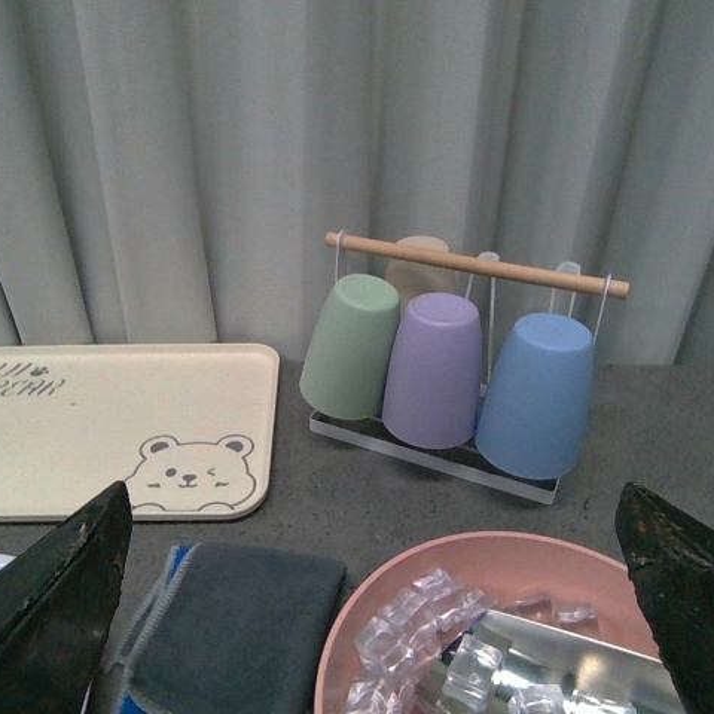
[request] How far across, left or right, is the cup rack seen at (x=463, y=461) from the jaws? (Unit: centimetres) Tell me briefly.
[reply] 12.0 cm to the right, roughly.
[request] Which way should the end effector shift to line up with the plate seen at (x=512, y=565), left or right? Tell me briefly.
[reply] Right.
[request] In the camera on the hand, the grey cloth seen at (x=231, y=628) is how much up or down from the gripper center line? (Unit: centimetres) Answer in a sentence.
[reply] Move 26.3 cm down.
[request] For alignment with the grey cloth, would you move the gripper left or right? Tell me briefly.
[reply] Left, that's it.
[request] Tell me the along-axis distance from the gripper's tips to the plate seen at (x=512, y=565). (Unit: centimetres) Tell me briefly.
[reply] About 15.6 cm.
[request] Give the vertical distance between the gripper's pointing direction and the plate seen at (x=512, y=565) in the hand-mounted camera view. (Unit: centimetres) Tell me briefly.
[reply] Estimate: 19.6 cm down.
[request] If we only count the gripper's forward direction, how far is the cup rack seen at (x=463, y=461) from the fingertips? (Unit: centimetres) Tell me briefly.
[reply] The cup rack seen at (x=463, y=461): 32.2 cm.
